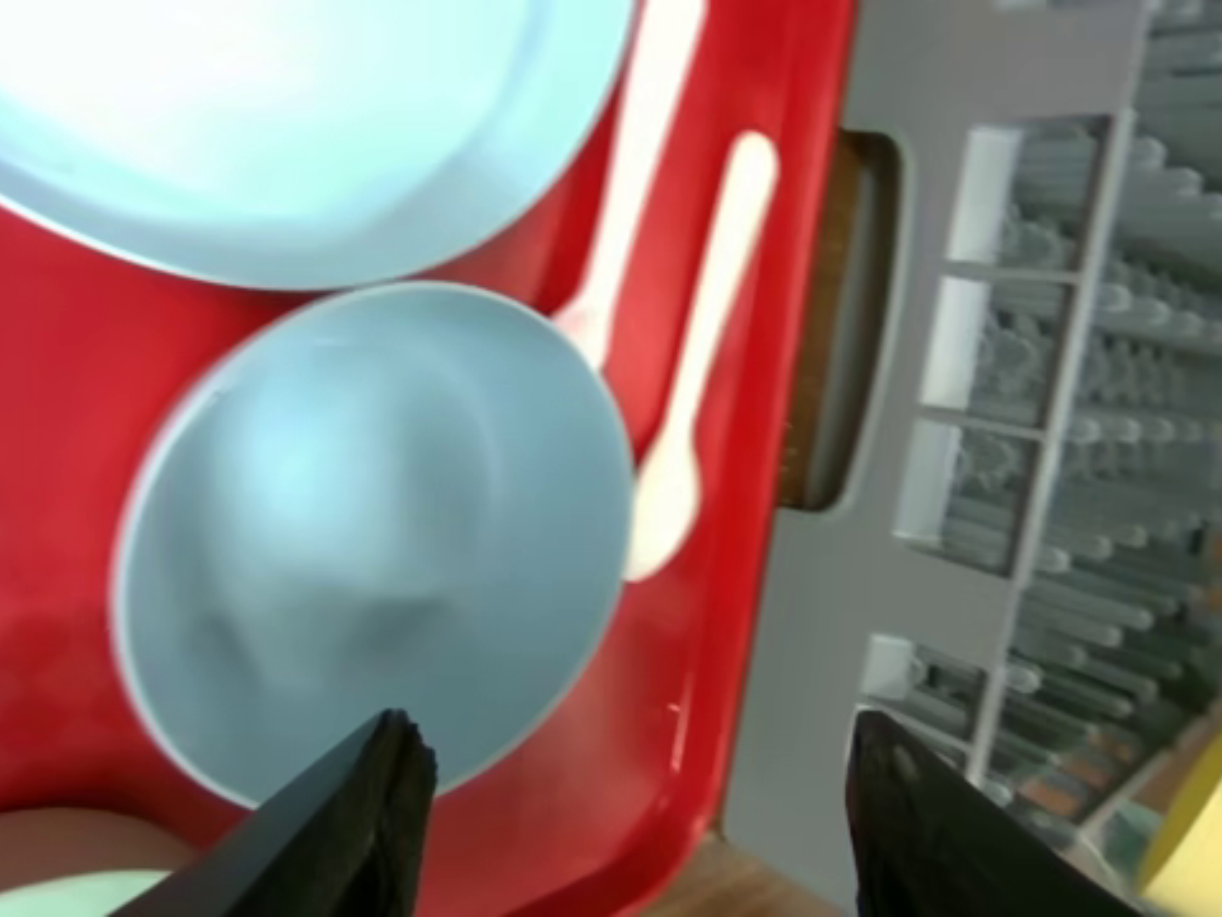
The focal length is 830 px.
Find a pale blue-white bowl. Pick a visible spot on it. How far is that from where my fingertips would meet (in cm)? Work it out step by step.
Where the fingertips would meet: pixel (632, 754), depth: about 9.5 cm
Pale blue-white bowl: pixel (372, 538), depth: about 22.0 cm
Forward = object depth - fingertip depth = 22.0 - 9.5 = 12.5 cm
Right of the fingertips: about -7.0 cm
Down from the fingertips: about -1.3 cm
Total distance = sqrt(forward^2 + right^2 + down^2) = sqrt(12.5^2 + (-7.0)^2 + (-1.3)^2) = 14.4 cm
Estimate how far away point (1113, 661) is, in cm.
51.9
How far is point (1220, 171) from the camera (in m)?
0.47
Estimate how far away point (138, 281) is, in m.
0.17
